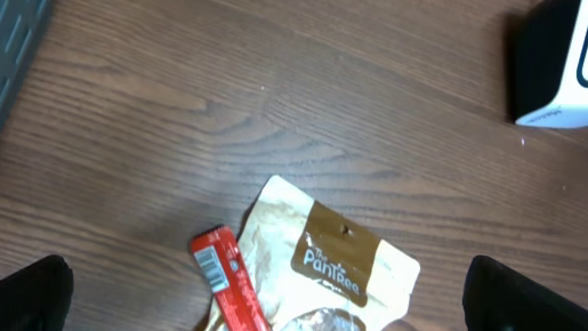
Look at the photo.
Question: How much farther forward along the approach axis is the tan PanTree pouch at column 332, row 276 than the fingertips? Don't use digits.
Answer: Fourteen centimetres

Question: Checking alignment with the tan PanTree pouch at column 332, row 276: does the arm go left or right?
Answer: Right

